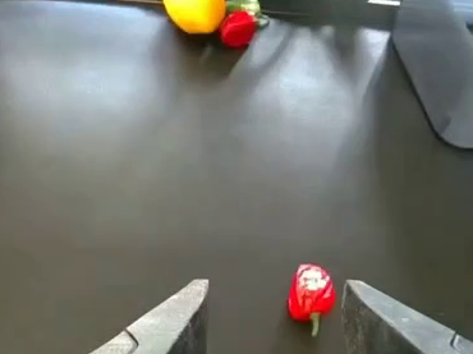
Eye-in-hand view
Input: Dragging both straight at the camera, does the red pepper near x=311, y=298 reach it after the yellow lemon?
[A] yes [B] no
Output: [B] no
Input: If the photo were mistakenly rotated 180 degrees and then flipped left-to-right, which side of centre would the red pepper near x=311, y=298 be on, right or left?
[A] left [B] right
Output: [B] right
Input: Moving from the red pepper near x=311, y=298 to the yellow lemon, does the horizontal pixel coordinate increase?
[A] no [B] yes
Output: [A] no
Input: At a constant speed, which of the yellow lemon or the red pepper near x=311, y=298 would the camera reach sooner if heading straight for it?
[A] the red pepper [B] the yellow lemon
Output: [A] the red pepper
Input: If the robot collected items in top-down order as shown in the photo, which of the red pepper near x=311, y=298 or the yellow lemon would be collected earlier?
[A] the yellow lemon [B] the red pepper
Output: [A] the yellow lemon
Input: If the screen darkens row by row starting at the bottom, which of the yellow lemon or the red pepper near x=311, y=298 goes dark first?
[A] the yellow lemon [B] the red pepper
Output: [B] the red pepper
